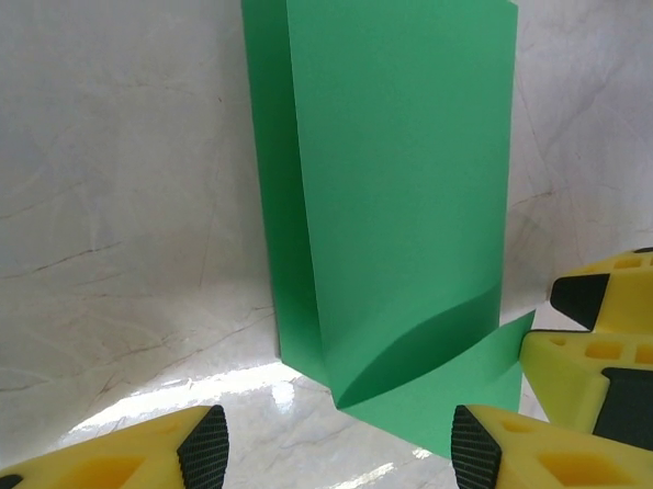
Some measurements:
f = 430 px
How close are the fingertips to the green sheet at 381,98, distance-wise (m)? Round it. Leave out the unit.
0.08
